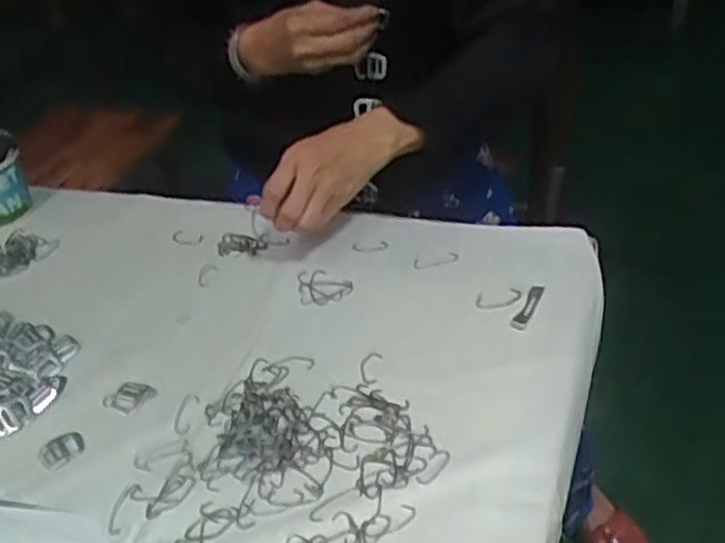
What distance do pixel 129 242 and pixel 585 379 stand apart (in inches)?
18.14

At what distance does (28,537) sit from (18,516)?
0.072 feet

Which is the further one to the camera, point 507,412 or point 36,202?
point 36,202

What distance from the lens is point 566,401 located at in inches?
22.78

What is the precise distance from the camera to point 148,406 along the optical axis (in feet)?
1.987

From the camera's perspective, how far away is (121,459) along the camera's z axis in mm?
566

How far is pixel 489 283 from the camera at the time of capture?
0.681 metres

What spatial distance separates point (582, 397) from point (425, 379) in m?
0.116

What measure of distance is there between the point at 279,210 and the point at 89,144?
0.715m

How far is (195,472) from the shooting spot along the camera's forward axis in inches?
21.66

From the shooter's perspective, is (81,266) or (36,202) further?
(36,202)

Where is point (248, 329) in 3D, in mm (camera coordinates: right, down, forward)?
(-98, 50, 671)

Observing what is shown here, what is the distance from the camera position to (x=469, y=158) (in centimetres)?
93.6

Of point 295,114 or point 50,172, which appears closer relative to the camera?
point 295,114

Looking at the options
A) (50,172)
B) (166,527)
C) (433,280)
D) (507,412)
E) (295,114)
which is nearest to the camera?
(166,527)

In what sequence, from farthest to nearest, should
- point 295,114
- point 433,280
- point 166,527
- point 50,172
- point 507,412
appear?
1. point 50,172
2. point 295,114
3. point 433,280
4. point 507,412
5. point 166,527

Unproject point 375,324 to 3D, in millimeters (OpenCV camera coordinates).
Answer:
(11, 45, 655)

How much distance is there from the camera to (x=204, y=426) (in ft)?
1.908

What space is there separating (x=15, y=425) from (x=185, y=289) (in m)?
0.195

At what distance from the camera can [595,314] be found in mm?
645

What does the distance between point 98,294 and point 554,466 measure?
17.50 inches

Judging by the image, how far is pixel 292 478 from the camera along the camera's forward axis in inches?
21.23

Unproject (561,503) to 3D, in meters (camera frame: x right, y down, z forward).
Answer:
(0.129, 0.150, 0.507)
